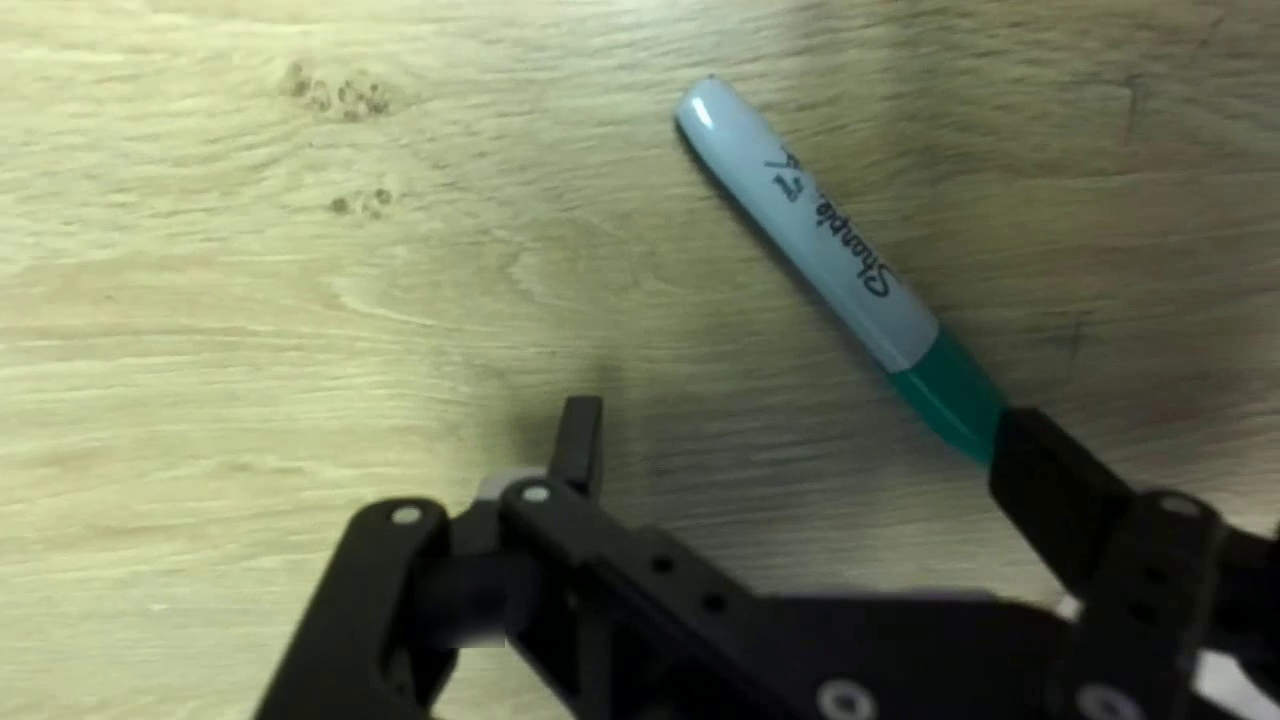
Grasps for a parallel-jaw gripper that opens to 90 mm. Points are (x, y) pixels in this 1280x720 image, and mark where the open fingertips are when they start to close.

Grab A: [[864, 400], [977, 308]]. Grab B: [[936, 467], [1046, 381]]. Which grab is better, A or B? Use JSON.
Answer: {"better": "A", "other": "slips"}

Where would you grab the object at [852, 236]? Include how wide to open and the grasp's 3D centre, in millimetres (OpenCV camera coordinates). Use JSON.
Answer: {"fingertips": [[790, 320], [915, 219]], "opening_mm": 41, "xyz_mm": [54, -24, 194]}

